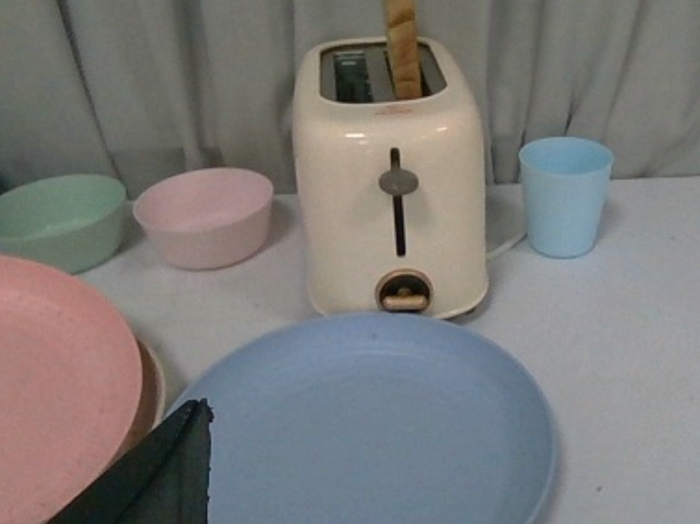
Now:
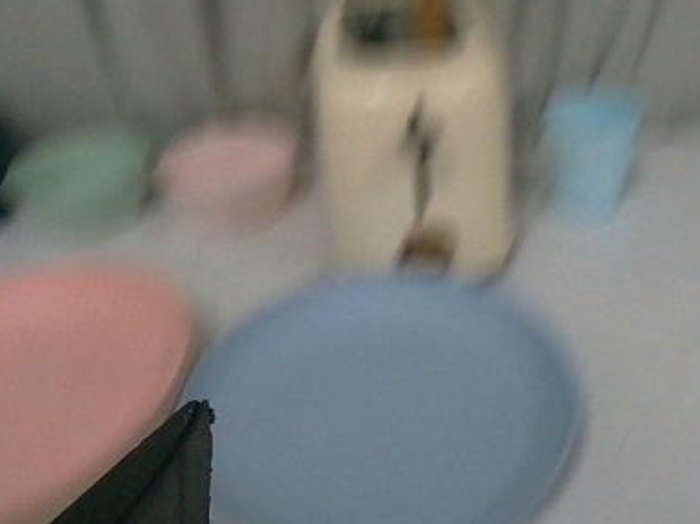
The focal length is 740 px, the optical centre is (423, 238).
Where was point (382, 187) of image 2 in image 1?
[361, 227]
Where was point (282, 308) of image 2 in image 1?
[259, 346]
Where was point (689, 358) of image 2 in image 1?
[664, 398]
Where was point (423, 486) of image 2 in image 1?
out of view
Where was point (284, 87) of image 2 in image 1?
[264, 128]
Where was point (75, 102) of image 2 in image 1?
[53, 139]
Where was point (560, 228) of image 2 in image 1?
[536, 270]
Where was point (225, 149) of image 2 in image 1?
[203, 187]
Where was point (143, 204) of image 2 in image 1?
[119, 242]
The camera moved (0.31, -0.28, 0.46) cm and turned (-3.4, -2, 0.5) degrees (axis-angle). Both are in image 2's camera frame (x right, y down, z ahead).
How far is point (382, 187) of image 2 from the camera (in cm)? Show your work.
In image 1: (361, 227)
Lens distortion: small
With the camera's turn undone = (361, 227) rotated by (3.4, 2, -0.5) degrees = (387, 183)
Disparity in x = 387 - 382 = 5 px, too small to triangulate
Depth by eye ~ 48.3 cm
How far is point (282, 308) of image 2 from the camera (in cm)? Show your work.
In image 1: (259, 346)
Lens distortion: small
With the camera's turn undone = (259, 346) rotated by (3.4, 2, -0.5) degrees = (288, 302)
Disparity in x = 288 - 282 = 6 px, too small to triangulate
Depth by eye ~ 49.7 cm
